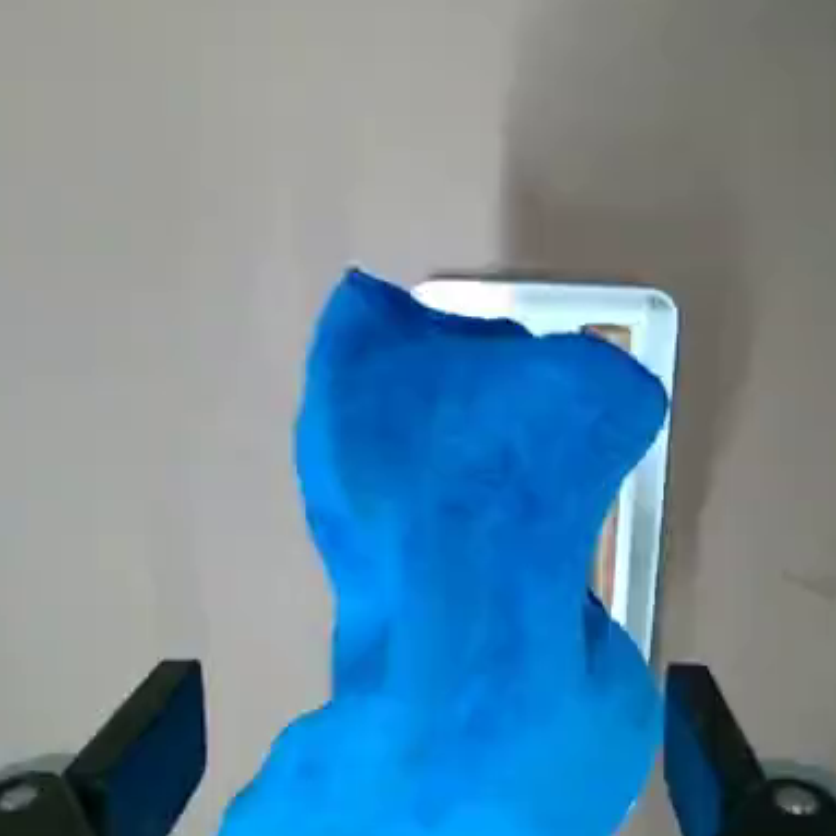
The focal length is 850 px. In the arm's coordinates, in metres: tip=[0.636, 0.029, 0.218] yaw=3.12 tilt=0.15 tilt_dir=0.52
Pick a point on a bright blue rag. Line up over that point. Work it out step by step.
Bright blue rag: at (476, 754)
Going straight down, the gripper lands at: (478, 578)
Offset right in the image ~ -0.001 m
Offset up in the image ~ -0.046 m
Image right, in the arm's axes = (cos(yaw), sin(yaw)) = (cos(3.12), sin(3.12)) = (-1.000, 0.022)
Image up, in the arm's axes = (-sin(yaw), cos(yaw)) = (-0.022, -1.000)
Move = offset right * image right + offset up * image up = -0.001 * (-1.000, 0.022) + (-0.046) * (-0.022, -1.000) = (0.002, 0.046) m
Target = tip + move = (0.636, 0.029) + (0.002, 0.046) = (0.638, 0.075) m
Distance to move = sqrt(0.002**2 + 0.046**2) = 0.046 m
Lined up already (within 0.02 m)? 0.046 >= 0.02, so no
